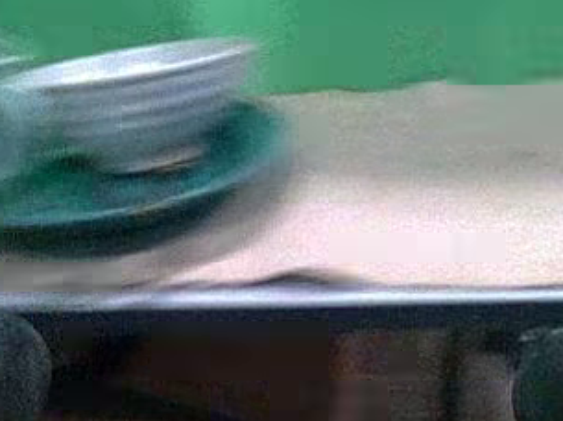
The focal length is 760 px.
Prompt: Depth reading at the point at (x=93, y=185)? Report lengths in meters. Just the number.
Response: 0.430

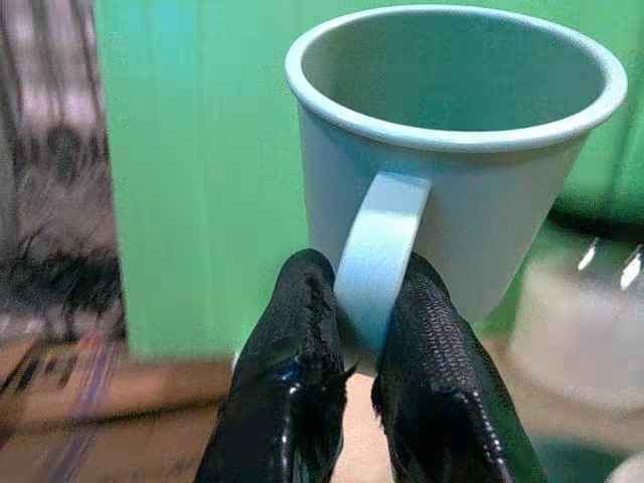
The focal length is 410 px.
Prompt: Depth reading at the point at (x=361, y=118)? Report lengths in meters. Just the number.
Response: 0.082

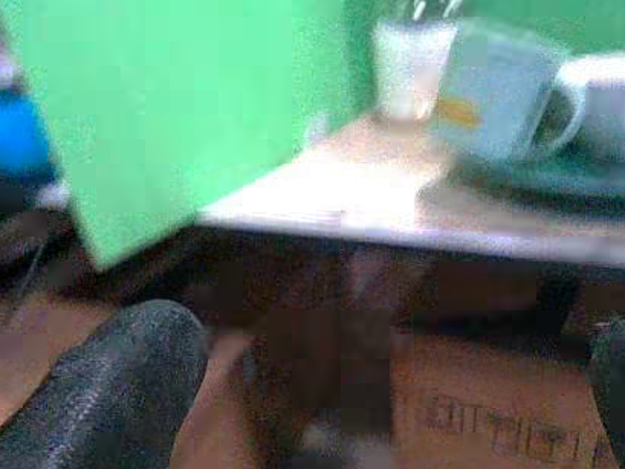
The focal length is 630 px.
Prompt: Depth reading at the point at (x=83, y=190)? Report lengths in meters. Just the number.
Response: 0.427

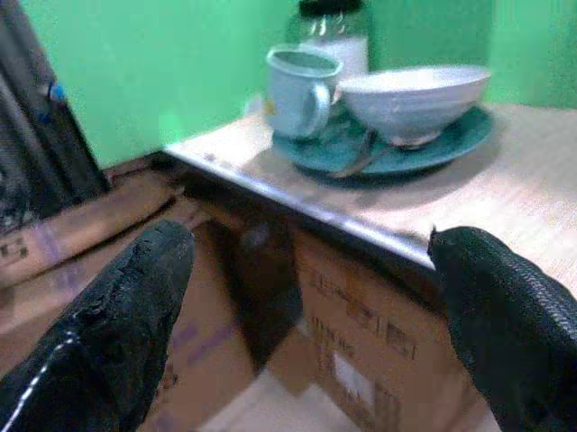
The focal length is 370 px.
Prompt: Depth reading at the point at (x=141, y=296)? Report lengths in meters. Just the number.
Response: 0.069

